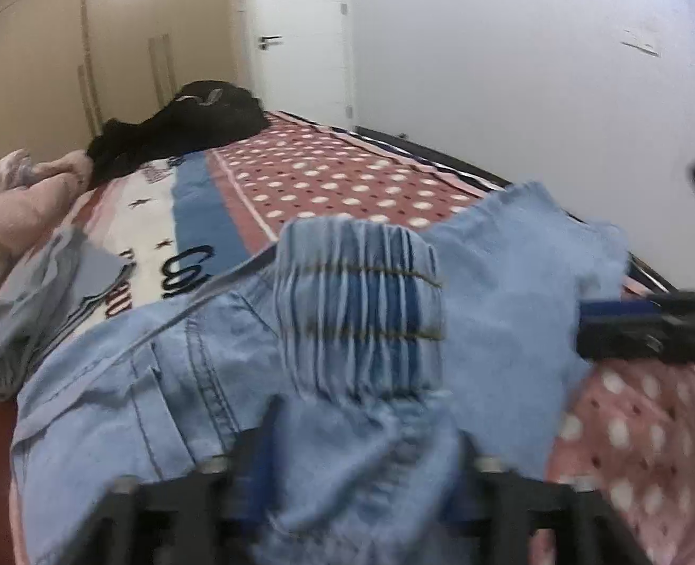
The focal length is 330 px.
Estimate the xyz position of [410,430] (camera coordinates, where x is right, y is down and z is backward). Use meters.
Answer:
(0.021, 0.048, -0.097)

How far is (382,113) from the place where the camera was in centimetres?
235.8

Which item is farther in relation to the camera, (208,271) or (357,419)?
(208,271)

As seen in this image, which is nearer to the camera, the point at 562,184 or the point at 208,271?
the point at 208,271

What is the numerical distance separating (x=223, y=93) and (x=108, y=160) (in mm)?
414

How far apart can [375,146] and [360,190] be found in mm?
252

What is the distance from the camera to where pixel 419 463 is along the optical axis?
0.089 m

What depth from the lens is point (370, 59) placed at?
85.02 inches

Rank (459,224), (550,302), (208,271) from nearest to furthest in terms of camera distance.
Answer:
(550,302)
(459,224)
(208,271)

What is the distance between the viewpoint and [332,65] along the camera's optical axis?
2.302 meters

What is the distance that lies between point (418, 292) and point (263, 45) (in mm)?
2677

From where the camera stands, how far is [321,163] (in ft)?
1.699

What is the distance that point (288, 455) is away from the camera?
0.306ft

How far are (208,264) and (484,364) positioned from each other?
27.7 centimetres

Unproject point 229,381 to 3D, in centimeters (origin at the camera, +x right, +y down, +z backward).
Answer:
(-5.2, 4.3, -13.2)

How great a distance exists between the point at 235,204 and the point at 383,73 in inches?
90.79

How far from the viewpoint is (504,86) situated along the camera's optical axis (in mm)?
1344

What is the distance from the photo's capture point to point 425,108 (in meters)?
1.942

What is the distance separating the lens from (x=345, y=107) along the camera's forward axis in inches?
102.57

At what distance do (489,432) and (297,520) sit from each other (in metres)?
0.102

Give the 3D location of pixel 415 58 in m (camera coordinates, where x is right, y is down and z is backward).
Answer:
(0.437, -1.530, -1.784)

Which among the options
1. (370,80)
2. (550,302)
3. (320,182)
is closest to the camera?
(550,302)

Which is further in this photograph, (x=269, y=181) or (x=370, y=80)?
(x=370, y=80)
